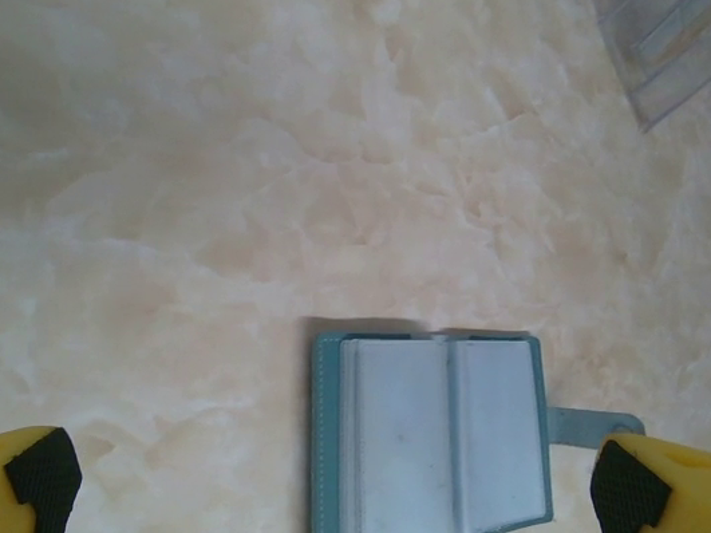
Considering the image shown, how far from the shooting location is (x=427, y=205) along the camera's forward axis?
0.291 metres

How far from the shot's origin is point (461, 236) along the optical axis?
11.92 inches

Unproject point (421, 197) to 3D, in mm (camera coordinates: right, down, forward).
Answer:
(35, -38, 289)

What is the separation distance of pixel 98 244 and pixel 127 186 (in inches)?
1.01

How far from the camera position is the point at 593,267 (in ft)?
1.222

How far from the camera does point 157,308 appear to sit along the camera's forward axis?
20.3cm

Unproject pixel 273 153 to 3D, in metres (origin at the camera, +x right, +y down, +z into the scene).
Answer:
(-0.038, -0.052, 0.241)

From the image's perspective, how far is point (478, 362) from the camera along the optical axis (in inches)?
11.08

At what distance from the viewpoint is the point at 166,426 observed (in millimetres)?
199

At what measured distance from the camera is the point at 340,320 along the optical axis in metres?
0.250

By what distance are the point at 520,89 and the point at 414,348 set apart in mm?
203

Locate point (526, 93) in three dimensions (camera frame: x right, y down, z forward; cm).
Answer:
(11.4, -11.6, 35.6)

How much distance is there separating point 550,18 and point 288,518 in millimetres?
371

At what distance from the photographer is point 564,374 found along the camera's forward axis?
1.109 feet

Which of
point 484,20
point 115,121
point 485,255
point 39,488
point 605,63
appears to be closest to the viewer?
point 39,488

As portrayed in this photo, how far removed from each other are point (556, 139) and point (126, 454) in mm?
325

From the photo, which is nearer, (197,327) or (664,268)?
(197,327)

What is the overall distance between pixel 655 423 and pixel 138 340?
14.39 inches

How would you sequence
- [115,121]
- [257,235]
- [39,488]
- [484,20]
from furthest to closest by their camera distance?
[484,20] → [257,235] → [115,121] → [39,488]

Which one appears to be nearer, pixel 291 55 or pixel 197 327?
pixel 197 327

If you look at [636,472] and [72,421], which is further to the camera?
[72,421]

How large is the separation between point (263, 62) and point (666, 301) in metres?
0.358

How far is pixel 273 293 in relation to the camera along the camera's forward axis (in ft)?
0.761
